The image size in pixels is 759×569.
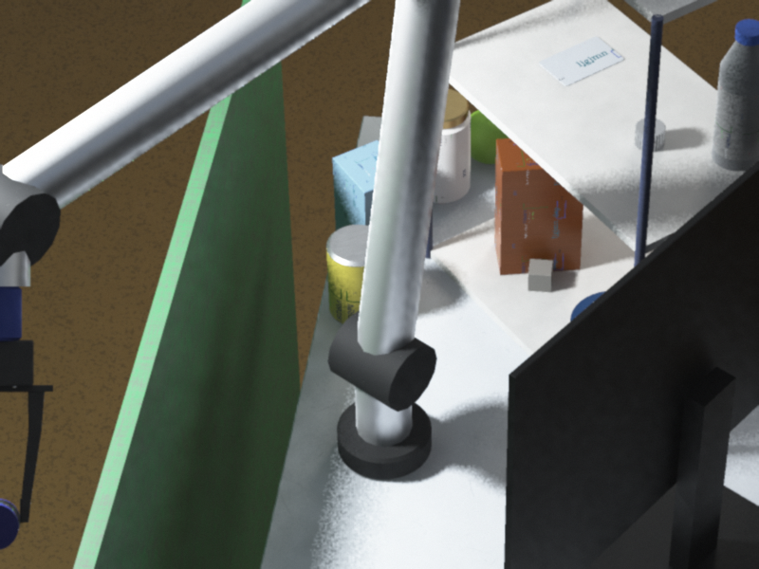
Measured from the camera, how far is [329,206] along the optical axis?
4.248 meters

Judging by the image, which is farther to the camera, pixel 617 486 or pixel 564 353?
pixel 617 486

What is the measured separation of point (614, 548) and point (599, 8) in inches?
25.75

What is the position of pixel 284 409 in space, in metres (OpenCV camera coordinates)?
(-0.137, 0.180, 3.564)

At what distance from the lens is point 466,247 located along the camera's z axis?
10.162ft

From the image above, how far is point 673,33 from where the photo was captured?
4578 mm

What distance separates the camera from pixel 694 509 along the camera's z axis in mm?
2634

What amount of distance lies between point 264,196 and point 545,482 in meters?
0.964

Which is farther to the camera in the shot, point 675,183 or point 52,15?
point 52,15

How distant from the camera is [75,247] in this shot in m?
4.183

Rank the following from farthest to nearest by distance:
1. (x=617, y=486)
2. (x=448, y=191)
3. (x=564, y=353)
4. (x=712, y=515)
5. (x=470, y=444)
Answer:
(x=448, y=191), (x=470, y=444), (x=712, y=515), (x=617, y=486), (x=564, y=353)

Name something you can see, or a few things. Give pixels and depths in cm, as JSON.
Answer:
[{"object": "box", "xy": [533, 214], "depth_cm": 299.4}, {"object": "block", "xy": [540, 275], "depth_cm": 301.8}]

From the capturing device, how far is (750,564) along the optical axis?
107.14 inches

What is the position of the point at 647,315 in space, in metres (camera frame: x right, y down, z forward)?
(0.258, 0.030, 2.378)

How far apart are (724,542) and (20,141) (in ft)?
6.586

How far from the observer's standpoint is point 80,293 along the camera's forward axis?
4.102m

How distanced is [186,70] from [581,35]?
697mm

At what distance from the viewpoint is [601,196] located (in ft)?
8.856
